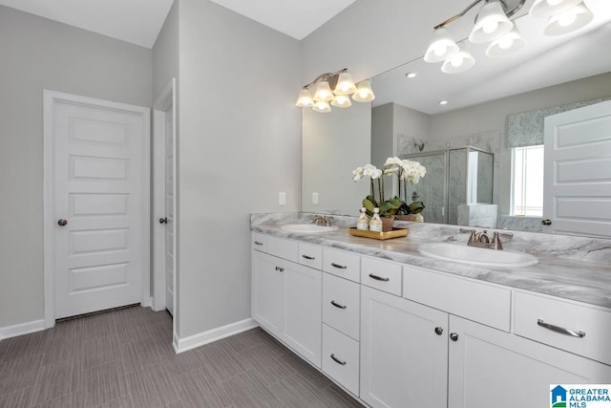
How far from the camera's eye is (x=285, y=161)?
2660 mm

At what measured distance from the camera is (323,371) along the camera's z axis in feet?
5.57

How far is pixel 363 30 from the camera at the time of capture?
215 cm

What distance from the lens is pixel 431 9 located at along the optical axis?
172cm

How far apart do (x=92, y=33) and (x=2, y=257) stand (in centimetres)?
209

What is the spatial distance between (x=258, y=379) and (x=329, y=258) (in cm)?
93

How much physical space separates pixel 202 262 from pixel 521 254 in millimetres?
2007

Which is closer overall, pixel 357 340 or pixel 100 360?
pixel 357 340

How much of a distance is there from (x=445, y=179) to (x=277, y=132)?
1488 mm

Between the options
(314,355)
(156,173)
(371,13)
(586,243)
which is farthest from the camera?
(156,173)

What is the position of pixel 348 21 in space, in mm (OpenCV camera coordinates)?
(347, -1458, 2256)

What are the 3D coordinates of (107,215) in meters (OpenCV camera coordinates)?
(-1.95, 0.11, 2.78)

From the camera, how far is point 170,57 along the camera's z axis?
230 cm

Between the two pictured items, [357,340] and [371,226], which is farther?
[371,226]

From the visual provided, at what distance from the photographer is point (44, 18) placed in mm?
2404

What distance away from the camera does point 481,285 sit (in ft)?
3.34

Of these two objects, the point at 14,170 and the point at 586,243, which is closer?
the point at 586,243

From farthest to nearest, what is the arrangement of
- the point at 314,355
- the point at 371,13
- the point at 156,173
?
the point at 156,173
the point at 371,13
the point at 314,355

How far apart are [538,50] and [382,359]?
1.70 m

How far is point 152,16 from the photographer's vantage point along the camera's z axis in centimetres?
240

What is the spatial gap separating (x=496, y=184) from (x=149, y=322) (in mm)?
2941

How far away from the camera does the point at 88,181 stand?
2678 mm

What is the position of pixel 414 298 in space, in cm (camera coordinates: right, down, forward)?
(47, 41, 122)
